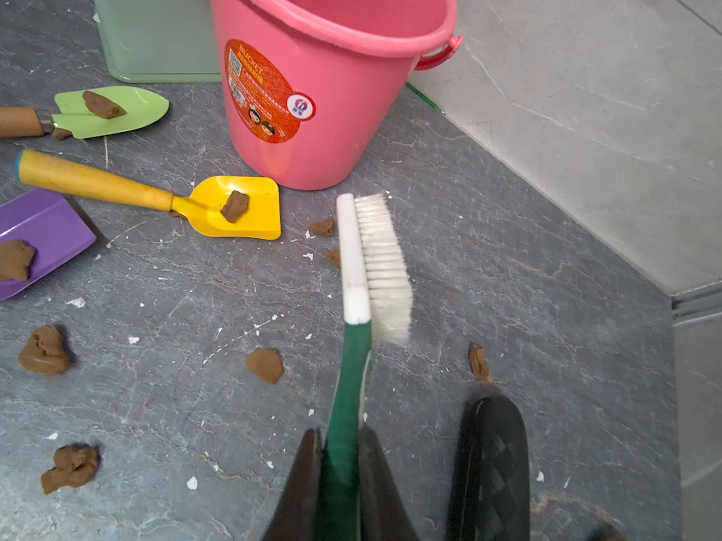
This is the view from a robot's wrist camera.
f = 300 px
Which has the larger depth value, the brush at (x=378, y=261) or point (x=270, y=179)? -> point (x=270, y=179)
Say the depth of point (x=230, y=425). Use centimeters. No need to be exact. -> ~24 centimeters
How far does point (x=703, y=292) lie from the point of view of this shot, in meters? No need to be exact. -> ~0.53 meters
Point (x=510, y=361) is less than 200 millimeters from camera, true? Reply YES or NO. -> NO
